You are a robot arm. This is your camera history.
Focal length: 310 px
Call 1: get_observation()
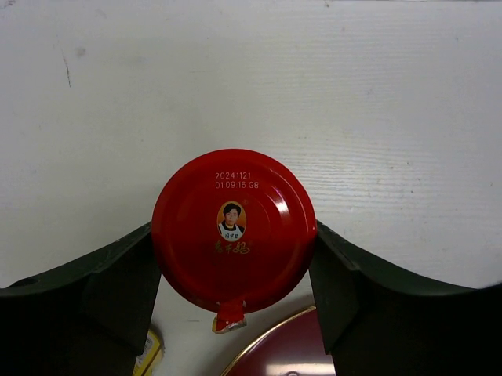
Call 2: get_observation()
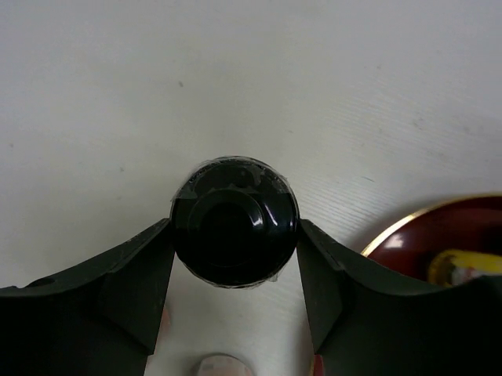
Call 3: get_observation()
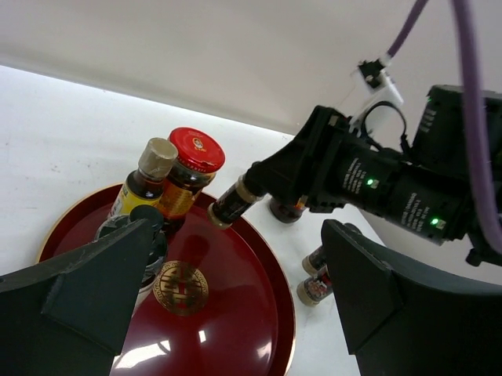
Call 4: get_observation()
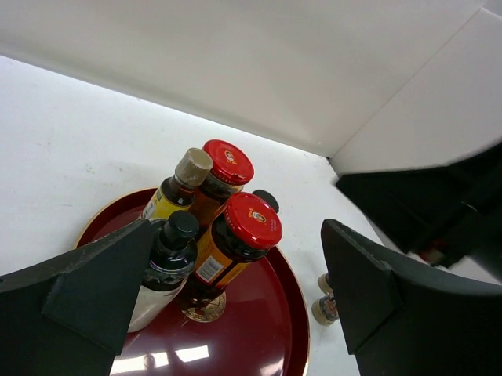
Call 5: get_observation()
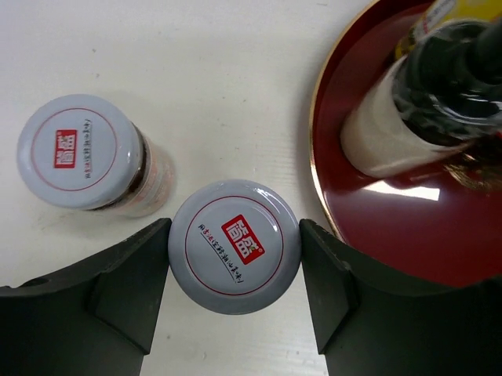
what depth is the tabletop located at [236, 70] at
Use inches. 10.4 inches
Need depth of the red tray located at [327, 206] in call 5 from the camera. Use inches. 8.8 inches
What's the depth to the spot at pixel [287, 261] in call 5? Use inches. 5.2 inches
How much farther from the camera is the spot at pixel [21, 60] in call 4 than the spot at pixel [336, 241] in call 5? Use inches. 15.3 inches
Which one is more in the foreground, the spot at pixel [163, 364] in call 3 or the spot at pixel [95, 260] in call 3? The spot at pixel [95, 260] in call 3
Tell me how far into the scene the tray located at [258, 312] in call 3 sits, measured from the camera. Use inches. 15.6 inches
